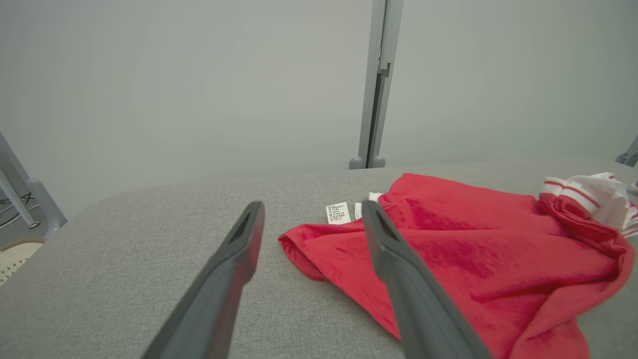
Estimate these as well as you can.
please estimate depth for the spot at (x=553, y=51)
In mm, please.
652 millimetres
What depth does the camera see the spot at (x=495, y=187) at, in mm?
372 millimetres
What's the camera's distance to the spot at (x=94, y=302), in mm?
219 millimetres
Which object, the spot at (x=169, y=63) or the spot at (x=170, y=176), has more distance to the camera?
the spot at (x=170, y=176)
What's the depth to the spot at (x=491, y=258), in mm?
214 millimetres
